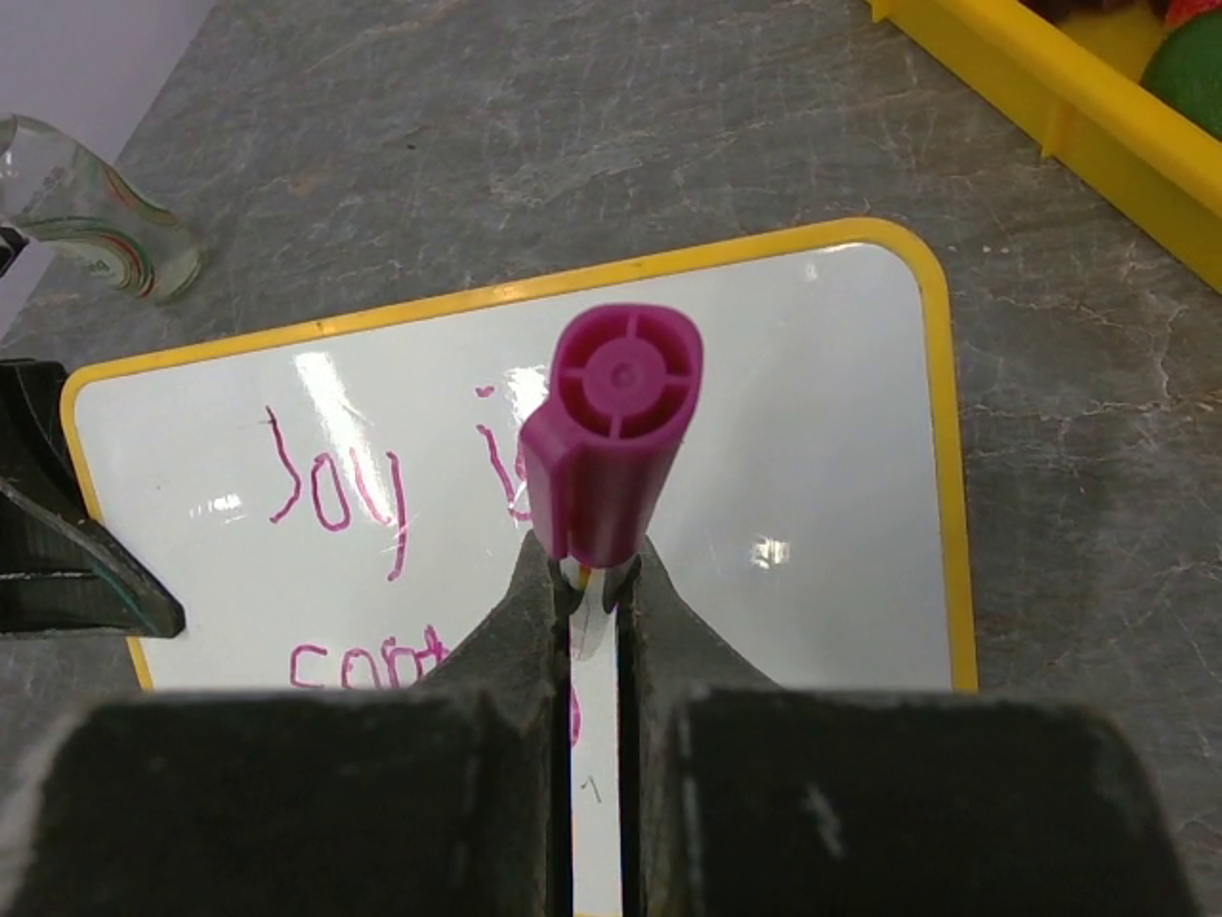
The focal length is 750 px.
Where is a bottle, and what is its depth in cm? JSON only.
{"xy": [65, 199], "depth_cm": 45.6}
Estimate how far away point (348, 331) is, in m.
0.23
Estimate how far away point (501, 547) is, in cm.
22.5
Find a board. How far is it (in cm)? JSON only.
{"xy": [312, 478], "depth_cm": 24.4}
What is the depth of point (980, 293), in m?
0.31
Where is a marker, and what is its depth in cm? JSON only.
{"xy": [600, 444], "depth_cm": 6.1}
